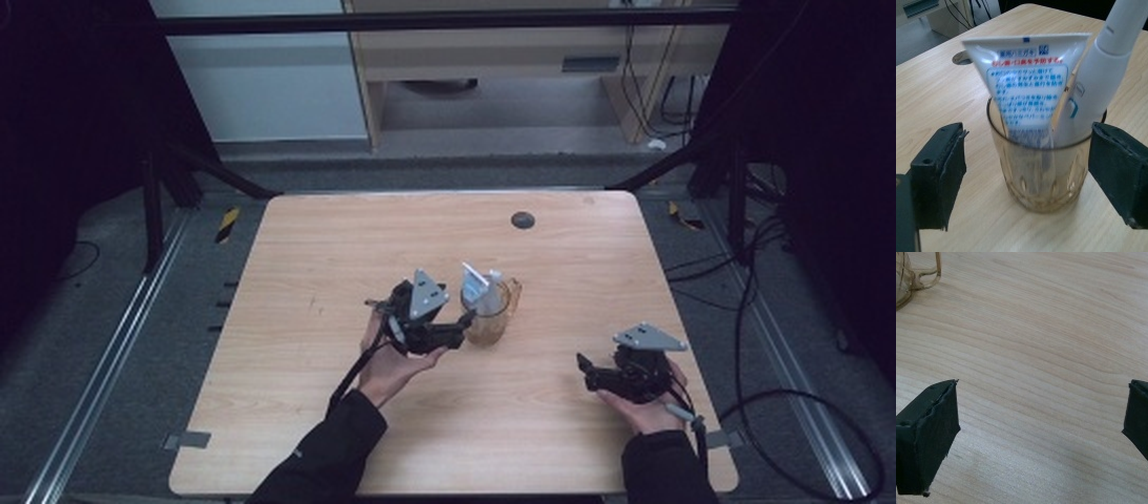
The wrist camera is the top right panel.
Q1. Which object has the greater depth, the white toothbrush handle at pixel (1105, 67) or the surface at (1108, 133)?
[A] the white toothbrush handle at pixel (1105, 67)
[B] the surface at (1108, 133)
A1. A

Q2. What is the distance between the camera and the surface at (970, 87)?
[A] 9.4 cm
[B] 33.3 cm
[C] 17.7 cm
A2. B

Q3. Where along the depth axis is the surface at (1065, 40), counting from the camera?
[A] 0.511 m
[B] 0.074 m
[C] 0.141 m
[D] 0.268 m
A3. C

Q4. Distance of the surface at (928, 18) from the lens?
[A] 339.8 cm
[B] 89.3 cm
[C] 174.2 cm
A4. C

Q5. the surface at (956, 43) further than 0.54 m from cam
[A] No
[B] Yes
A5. A

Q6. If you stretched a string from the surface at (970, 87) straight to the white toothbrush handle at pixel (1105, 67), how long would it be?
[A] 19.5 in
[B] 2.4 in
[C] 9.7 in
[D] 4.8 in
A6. C

